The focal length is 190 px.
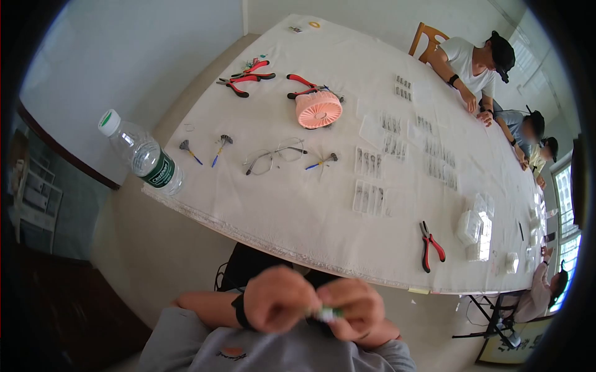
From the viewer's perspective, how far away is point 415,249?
0.343 meters

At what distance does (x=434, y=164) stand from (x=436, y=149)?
2.39 inches

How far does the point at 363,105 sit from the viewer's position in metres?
0.459

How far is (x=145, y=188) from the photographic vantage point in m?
0.324

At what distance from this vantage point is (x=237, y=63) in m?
0.482

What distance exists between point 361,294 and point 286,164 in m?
0.282

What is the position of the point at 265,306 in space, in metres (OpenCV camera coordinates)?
(-0.027, 0.109, 0.139)

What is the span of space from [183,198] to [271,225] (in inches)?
7.22

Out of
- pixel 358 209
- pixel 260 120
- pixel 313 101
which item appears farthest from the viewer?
pixel 260 120

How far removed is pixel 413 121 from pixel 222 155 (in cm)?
53.7

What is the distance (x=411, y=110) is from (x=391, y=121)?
0.125 m

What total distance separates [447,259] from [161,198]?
0.673m

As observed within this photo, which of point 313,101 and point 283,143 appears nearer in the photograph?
point 313,101

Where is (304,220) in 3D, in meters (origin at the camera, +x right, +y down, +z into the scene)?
(0.014, 0.071, 0.346)

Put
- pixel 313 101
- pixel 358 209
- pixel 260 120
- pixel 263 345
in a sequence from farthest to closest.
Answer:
pixel 260 120 > pixel 358 209 > pixel 313 101 > pixel 263 345

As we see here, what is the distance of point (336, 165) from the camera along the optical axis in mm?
388

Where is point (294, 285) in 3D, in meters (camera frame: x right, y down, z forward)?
(-0.002, 0.084, 0.139)

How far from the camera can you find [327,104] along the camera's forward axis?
31.8 cm

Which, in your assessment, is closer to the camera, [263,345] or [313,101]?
[263,345]

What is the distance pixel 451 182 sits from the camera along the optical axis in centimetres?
41.2

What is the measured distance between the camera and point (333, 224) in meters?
0.346

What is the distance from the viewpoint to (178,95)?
1351 mm
